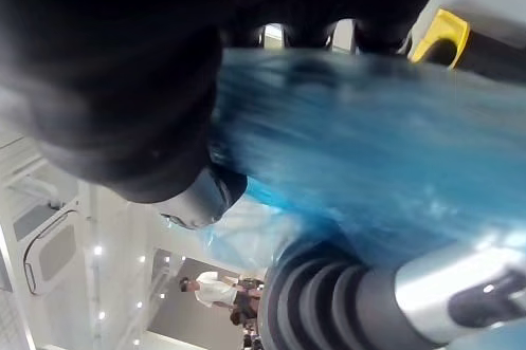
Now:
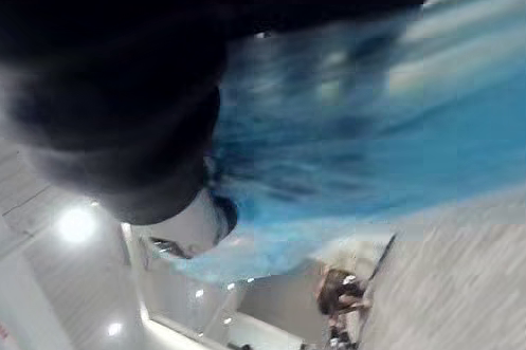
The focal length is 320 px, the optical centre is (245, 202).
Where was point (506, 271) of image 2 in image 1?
hidden
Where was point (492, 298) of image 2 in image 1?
hidden
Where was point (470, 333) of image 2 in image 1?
hidden
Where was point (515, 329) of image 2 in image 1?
hidden
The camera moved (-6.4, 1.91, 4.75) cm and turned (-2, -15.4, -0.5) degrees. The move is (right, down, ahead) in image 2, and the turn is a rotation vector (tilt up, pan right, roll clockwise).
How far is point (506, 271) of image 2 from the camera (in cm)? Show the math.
Match in image 1: hidden, so can't triangulate
Depth ≈ 158.1 cm
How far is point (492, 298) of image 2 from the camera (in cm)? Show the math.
Match in image 1: hidden, so can't triangulate
Depth ≈ 161.4 cm
